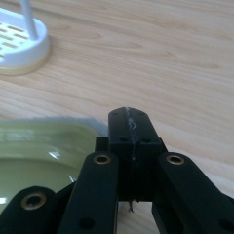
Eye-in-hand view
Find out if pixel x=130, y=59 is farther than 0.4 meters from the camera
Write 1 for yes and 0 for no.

0

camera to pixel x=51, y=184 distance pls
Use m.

0.127 meters

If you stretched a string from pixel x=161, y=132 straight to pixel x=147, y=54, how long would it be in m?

0.099 meters

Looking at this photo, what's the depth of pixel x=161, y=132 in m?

0.179 meters

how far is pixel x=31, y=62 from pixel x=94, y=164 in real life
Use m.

0.165 meters

